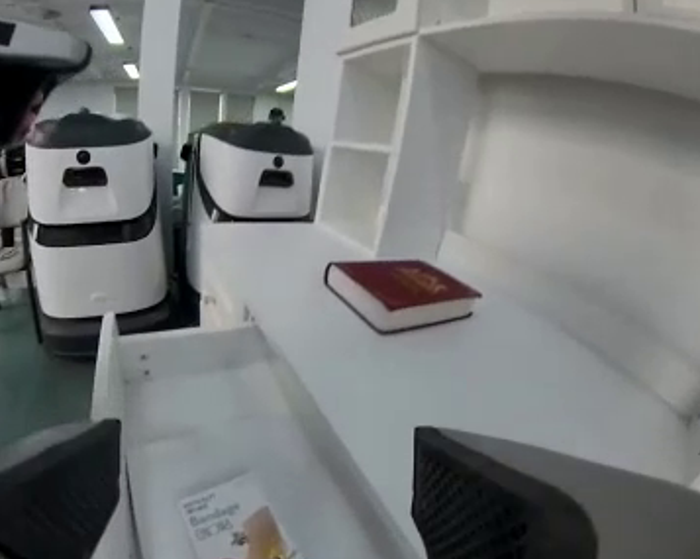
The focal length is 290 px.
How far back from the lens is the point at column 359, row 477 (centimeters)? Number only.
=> 21.6
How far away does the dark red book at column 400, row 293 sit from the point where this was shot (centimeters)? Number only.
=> 44.6
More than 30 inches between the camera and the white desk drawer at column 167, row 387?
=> no
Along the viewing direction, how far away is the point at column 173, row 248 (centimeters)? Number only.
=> 143.0
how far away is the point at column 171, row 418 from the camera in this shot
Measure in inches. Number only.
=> 12.5
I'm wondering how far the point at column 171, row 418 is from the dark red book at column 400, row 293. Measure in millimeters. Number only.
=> 368
